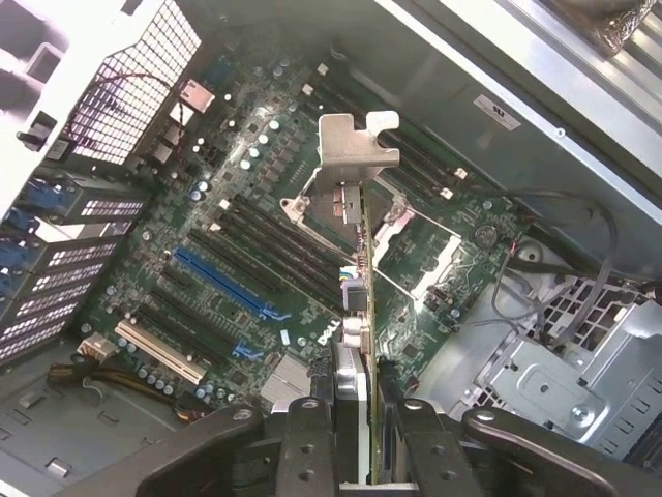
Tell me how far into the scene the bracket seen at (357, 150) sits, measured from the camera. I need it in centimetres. 13 cm.
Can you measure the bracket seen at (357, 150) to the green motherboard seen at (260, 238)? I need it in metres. 0.23 m.
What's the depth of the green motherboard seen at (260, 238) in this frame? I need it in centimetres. 35 cm.
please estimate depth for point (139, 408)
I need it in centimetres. 34 cm.
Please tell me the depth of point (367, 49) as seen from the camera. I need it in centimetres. 28 cm.
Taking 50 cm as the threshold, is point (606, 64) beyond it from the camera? No.
